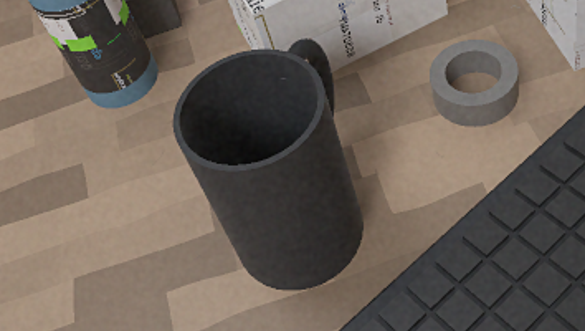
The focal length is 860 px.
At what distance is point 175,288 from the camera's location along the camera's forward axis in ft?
1.521

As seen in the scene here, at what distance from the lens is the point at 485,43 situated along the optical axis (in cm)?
48.9

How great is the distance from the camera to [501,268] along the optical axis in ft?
1.345

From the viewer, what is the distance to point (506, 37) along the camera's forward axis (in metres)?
0.513

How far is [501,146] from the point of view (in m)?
0.468

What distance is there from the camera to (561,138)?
1.463 feet

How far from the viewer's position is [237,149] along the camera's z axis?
445 mm

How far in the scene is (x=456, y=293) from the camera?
1.333ft
